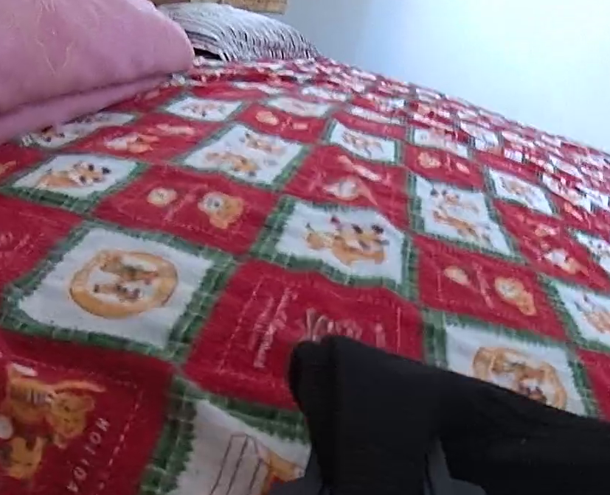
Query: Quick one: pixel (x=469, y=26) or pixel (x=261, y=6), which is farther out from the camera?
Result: pixel (x=469, y=26)
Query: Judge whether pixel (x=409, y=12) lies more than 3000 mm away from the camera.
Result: no
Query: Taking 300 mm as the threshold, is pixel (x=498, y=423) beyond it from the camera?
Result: no
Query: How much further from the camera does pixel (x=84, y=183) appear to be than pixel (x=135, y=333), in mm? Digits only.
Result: 106
